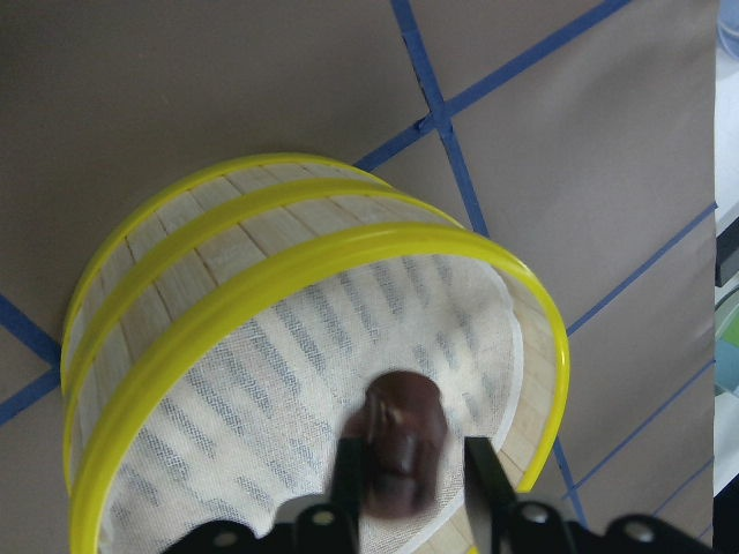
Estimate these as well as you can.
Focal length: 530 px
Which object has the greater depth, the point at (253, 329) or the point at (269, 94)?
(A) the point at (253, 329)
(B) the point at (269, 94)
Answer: (B)
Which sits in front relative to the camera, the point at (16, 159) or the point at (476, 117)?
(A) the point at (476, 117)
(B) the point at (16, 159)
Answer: (B)
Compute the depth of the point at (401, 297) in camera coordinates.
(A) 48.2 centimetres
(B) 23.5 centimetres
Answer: (B)
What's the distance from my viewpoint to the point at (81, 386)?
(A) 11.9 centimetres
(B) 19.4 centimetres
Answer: (B)
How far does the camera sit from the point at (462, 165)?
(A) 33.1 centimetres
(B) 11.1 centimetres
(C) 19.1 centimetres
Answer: (A)
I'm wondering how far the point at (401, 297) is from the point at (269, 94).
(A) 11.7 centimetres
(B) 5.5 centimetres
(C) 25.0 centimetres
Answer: (A)
